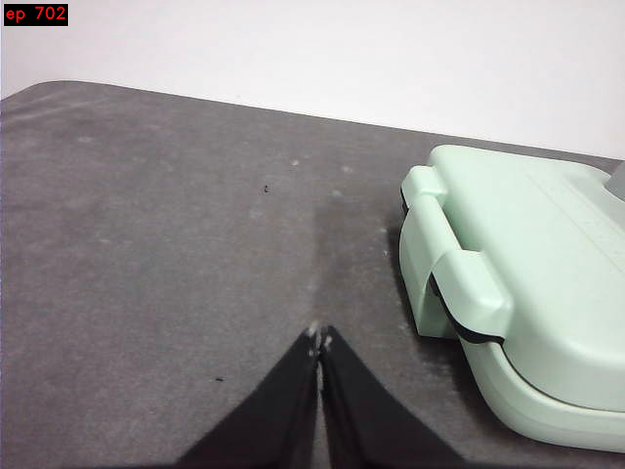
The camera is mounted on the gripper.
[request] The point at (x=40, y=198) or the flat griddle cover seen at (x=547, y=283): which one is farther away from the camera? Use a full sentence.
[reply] In terms of distance to the camera, between the point at (x=40, y=198) and the flat griddle cover seen at (x=547, y=283) the larger belongs to the point at (x=40, y=198).
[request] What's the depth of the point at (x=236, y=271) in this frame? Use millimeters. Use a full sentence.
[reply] The distance between the lens and the point at (x=236, y=271) is 337 mm.
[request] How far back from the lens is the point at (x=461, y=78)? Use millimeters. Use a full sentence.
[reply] The distance between the lens and the point at (x=461, y=78) is 678 mm.
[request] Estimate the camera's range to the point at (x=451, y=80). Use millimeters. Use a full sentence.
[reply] The distance between the lens and the point at (x=451, y=80) is 678 mm.
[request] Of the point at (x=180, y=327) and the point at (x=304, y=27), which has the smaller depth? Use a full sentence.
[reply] Between the point at (x=180, y=327) and the point at (x=304, y=27), the one closer to the camera is the point at (x=180, y=327).
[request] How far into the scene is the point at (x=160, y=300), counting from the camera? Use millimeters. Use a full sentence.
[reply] From the look of it, the point at (x=160, y=300) is 298 mm from the camera.
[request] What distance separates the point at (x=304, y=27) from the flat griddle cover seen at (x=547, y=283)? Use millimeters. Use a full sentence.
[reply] Measured in 3D, the distance from the point at (x=304, y=27) to the flat griddle cover seen at (x=547, y=283) is 534 mm.
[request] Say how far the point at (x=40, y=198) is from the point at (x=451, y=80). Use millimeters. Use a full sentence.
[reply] The distance from the point at (x=40, y=198) to the point at (x=451, y=80) is 568 mm.
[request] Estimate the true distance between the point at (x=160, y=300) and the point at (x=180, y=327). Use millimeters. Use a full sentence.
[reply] The distance from the point at (x=160, y=300) to the point at (x=180, y=327) is 29 mm.
